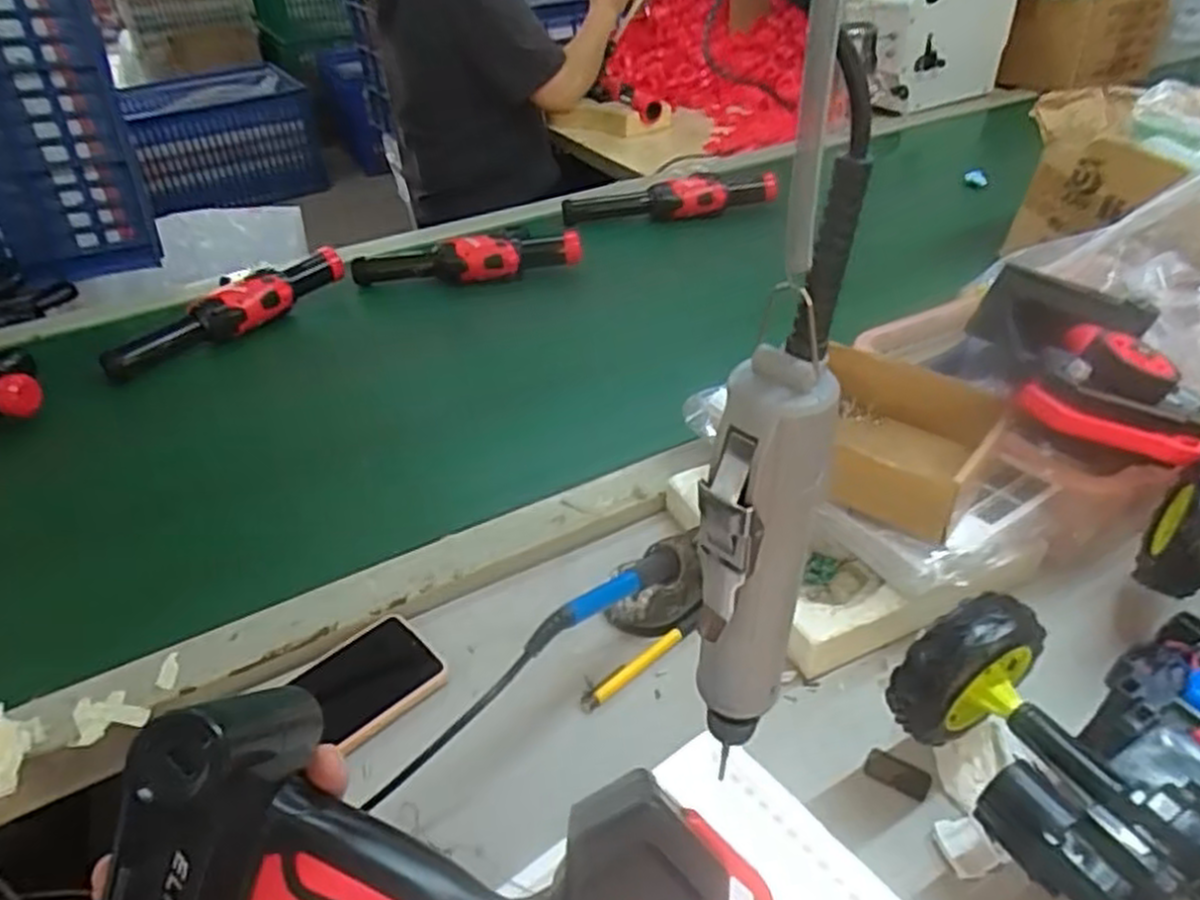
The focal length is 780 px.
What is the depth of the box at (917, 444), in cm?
59.5
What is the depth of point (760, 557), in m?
0.267
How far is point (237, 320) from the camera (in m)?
0.923
